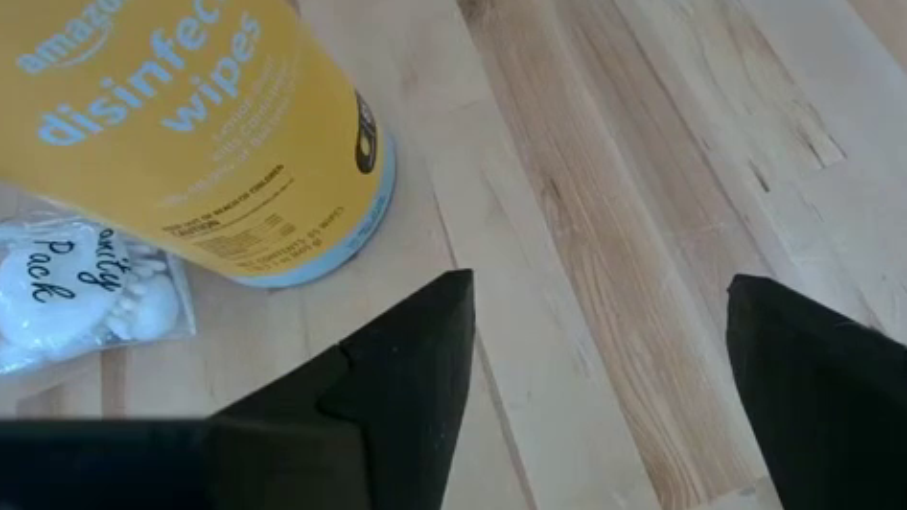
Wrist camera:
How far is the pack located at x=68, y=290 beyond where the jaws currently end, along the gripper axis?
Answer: 14.6 cm
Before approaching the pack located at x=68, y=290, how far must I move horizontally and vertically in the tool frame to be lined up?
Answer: left 22.2 cm; down 8.5 cm
